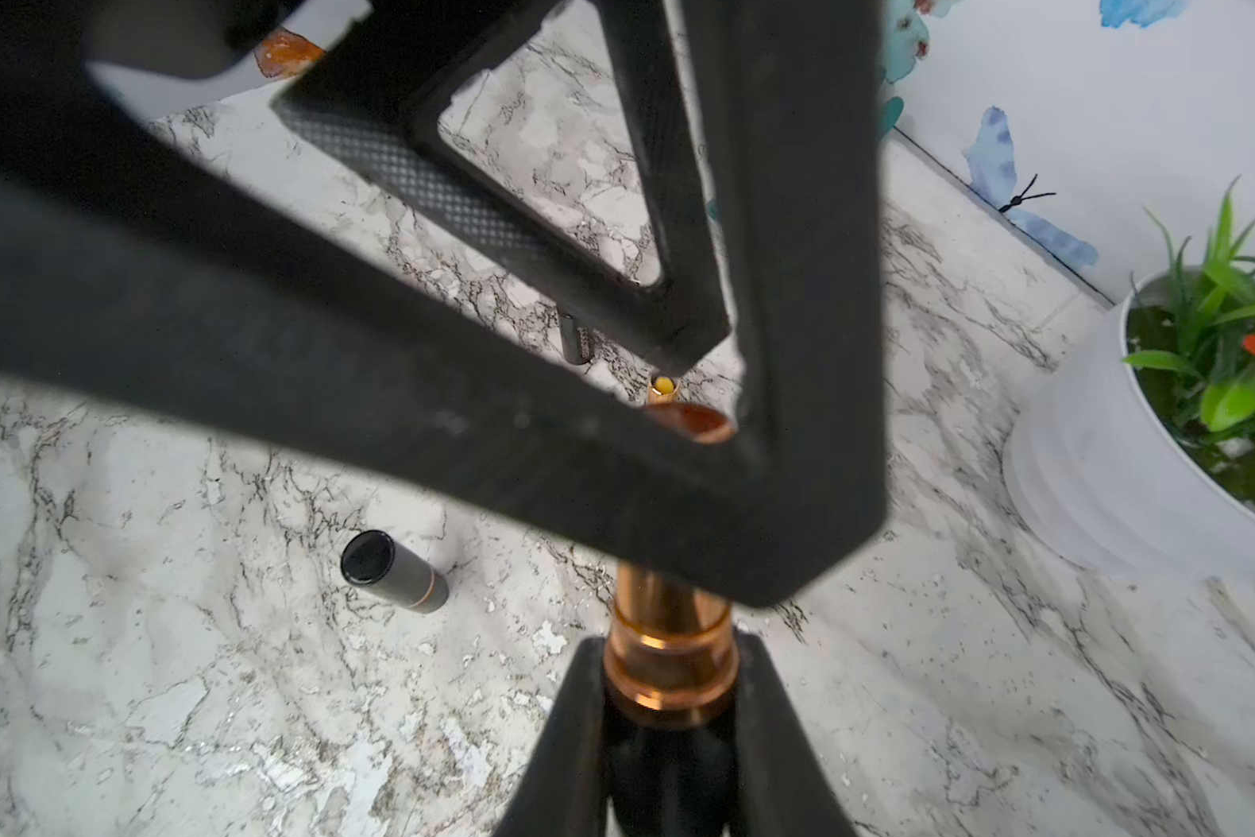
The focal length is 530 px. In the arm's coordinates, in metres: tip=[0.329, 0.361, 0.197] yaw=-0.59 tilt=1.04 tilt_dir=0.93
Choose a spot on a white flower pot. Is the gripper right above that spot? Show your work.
White flower pot: pixel (1115, 497)
Going straight down, the gripper lands at: (659, 671)
Error right in the picture ≈ 0.210 m
Error up in the picture ≈ 0.074 m
Picture right, in the arm's axes = (cos(yaw), sin(yaw)) = (cos(-0.59), sin(-0.59)) = (0.831, -0.556)
Picture up, in the arm's axes = (-sin(yaw), cos(yaw)) = (0.556, 0.831)
Move = error right × picture right + error up × picture up = 0.210 × (0.831, -0.556) + 0.074 × (0.556, 0.831) = (0.216, -0.055) m
Target = tip + move = (0.329, 0.361) + (0.216, -0.055) = (0.545, 0.306) m
Length of the move = √(0.216² + (-0.055)²) = 0.223 m
Lined up (within 0.02 m)? 0.223 ≥ 0.02, so no
